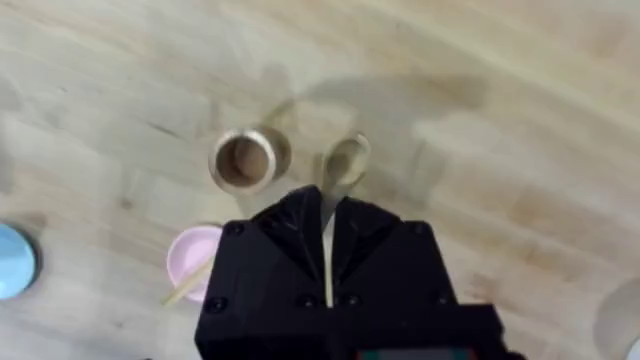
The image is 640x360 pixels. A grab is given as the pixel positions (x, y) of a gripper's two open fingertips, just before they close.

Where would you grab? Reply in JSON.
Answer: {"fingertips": [[222, 123], [276, 190]]}

